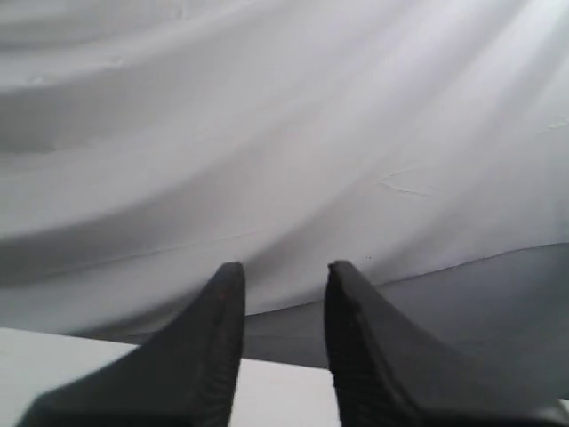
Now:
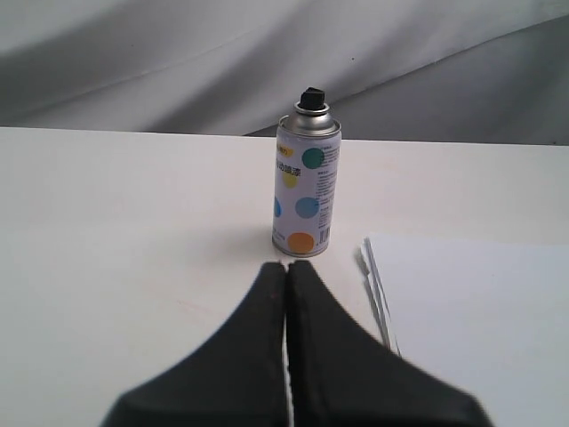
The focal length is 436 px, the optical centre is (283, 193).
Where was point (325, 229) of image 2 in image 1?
out of view
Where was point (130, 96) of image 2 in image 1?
[144, 272]
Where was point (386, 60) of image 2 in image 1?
[404, 260]
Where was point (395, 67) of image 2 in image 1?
[413, 267]
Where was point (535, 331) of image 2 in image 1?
out of view
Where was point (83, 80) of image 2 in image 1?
[101, 255]
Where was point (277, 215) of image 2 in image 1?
out of view
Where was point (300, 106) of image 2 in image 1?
out of view
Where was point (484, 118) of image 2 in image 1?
[505, 321]
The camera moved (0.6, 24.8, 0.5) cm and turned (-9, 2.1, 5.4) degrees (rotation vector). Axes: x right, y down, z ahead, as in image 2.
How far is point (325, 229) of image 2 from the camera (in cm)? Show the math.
Match in image 1: out of view, so can't triangulate
Depth by eye ≈ 43.1 cm
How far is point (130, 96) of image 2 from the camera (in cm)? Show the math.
Match in image 1: (144, 272)
Lens distortion: small
Corrected for the turn = (144, 272) rotated by (9, -2.1, -5.4) degrees = (134, 217)
Parallax in y = 217 - 96 = 121 px
Pixels from centre = 217 - 193 = 24 px
Depth = (focal length · move down - pixels from centre · move ahead) / parallax = (436 · 24.8 - 24 · 0.5) / 121 = (10812.8 - 12) / 121 = 10800.8 / 121 = 89.3 cm
